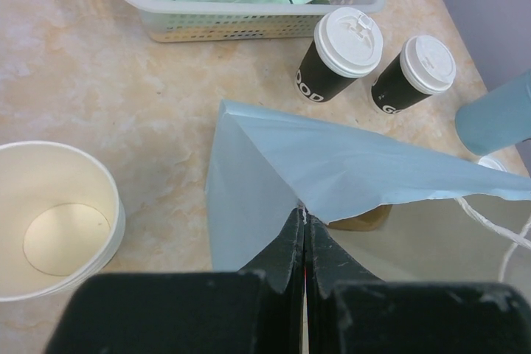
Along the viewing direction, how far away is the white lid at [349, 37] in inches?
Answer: 15.1 in.
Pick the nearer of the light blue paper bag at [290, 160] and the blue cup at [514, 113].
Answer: The light blue paper bag.
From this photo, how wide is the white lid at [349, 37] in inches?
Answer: 3.4 in.
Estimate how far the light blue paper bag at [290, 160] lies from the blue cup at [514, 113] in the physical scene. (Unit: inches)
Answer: 19.3 in.
